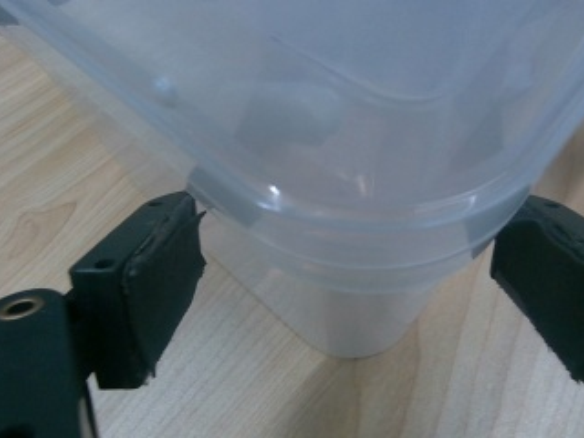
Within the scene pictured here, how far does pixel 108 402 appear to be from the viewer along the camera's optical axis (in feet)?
0.51

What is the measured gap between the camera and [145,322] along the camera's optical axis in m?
0.08

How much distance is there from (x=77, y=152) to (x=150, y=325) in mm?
183

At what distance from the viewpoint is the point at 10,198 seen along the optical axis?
0.701 ft

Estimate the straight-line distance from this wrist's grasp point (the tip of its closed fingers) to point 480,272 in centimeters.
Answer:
8.7

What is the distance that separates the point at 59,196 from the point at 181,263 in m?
0.16

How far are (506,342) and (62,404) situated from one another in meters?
0.15

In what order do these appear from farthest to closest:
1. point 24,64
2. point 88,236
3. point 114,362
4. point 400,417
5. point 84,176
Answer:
point 24,64
point 84,176
point 88,236
point 400,417
point 114,362

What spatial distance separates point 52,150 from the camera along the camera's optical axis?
0.750 ft

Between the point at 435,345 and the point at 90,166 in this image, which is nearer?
the point at 435,345

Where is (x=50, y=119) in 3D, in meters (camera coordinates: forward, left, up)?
(0.242, 0.142, 0.059)

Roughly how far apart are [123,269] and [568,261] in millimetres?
82

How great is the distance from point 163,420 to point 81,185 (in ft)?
0.42

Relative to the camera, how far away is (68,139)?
23.2cm

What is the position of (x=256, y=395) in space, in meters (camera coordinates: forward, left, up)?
(0.151, 0.013, -0.067)

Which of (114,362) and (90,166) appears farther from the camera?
(90,166)

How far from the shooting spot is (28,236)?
200 millimetres

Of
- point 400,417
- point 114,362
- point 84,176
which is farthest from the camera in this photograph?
point 84,176

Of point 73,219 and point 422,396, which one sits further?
point 73,219

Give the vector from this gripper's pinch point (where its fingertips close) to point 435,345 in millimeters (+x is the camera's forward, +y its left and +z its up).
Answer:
(42, -39, -48)

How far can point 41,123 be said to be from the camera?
24.1 centimetres

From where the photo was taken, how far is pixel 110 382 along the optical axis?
76 millimetres

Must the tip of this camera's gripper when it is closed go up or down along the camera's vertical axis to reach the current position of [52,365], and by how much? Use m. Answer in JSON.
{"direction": "down", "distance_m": 0.020}

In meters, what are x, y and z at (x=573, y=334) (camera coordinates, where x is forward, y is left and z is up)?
(0.069, -0.052, -0.021)

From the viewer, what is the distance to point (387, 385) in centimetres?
14.7

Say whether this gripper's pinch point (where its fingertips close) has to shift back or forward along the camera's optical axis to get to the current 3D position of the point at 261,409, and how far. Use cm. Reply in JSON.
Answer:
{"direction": "forward", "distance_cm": 3.7}
